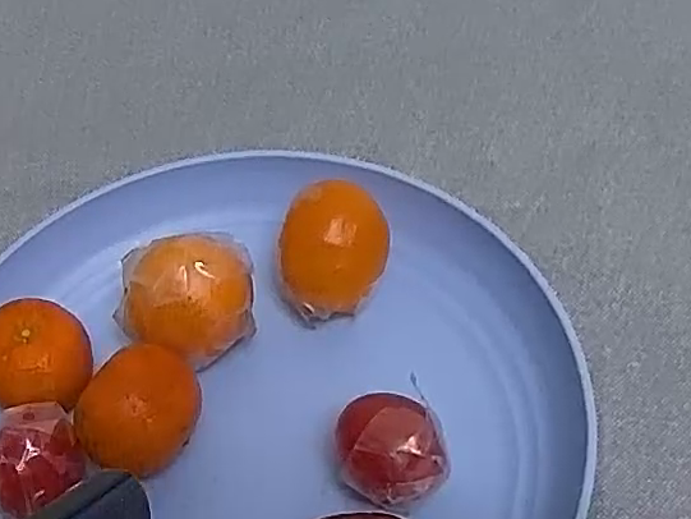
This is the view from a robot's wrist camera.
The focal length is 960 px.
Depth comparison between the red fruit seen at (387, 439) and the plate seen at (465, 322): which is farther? The plate.
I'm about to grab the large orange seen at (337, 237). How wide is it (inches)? Approx. 1.3in.
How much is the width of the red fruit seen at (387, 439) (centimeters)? Approx. 2.8cm.
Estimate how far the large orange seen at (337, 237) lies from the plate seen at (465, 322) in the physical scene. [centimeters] Approx. 4.7cm.
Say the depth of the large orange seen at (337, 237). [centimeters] Approx. 28.6cm.
